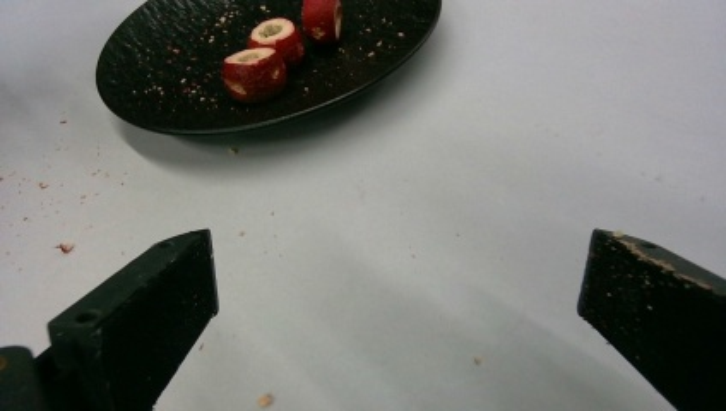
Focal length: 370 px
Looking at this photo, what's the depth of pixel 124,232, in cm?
~16.9 centimetres
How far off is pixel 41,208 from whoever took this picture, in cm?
~18.6 centimetres
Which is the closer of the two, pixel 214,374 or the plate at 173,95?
Pixel 214,374
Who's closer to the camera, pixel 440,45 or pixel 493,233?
Pixel 493,233
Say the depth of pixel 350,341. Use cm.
~12.6 centimetres
